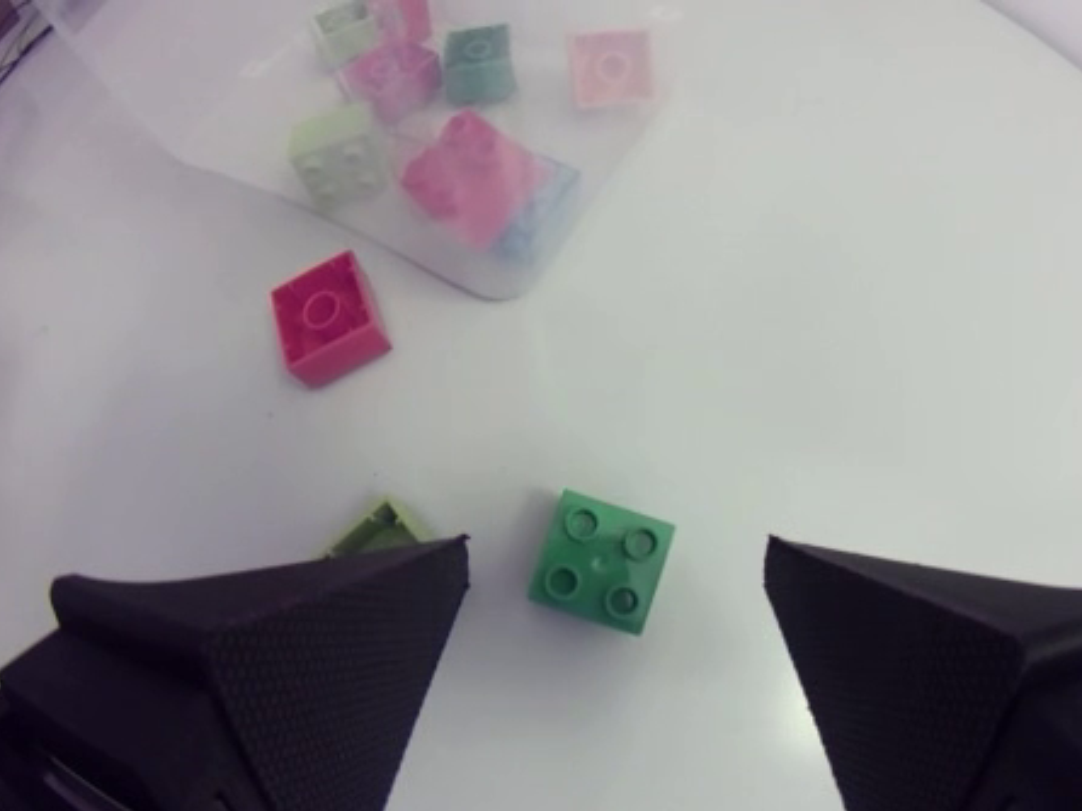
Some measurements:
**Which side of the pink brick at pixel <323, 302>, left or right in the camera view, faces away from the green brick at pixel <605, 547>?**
left

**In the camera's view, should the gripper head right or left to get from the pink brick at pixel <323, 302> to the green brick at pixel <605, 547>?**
right

